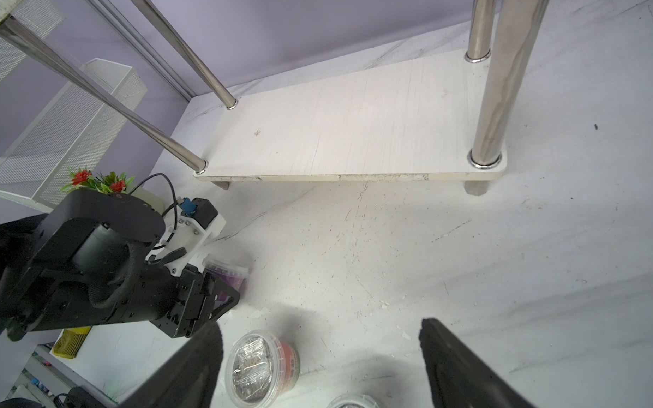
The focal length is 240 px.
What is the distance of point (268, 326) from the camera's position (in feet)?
1.110

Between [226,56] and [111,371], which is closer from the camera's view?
[111,371]

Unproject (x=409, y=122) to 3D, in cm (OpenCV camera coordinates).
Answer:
(11.1, -10.2, 32.0)

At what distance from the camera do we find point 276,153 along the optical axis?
0.393 metres

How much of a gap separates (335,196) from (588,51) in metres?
0.401

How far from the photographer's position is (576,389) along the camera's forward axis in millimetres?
215

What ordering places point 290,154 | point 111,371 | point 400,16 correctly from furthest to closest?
1. point 400,16
2. point 111,371
3. point 290,154

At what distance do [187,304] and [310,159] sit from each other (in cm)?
23.5

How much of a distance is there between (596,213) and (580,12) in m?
0.320

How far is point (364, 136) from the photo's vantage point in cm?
33.8

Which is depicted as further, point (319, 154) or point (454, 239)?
point (319, 154)

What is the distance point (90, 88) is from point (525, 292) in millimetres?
559

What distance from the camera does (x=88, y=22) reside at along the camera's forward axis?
0.566m

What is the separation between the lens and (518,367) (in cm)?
23.3

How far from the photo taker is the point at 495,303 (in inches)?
10.21

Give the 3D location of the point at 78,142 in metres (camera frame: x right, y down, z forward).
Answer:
(-0.479, -0.110, 0.438)

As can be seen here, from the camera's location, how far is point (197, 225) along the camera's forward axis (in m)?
0.302

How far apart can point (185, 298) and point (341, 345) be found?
19.2cm

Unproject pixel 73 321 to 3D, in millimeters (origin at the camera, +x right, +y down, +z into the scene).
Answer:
(-215, 93, 197)

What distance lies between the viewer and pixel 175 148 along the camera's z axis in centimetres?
39.8

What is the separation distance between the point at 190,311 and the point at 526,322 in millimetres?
355

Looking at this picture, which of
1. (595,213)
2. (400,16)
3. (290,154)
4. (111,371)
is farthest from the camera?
(400,16)
